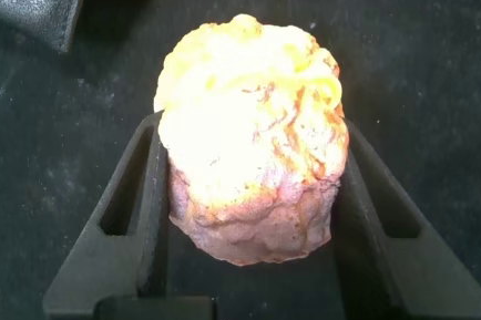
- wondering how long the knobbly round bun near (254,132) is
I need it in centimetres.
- Estimated 8 cm.
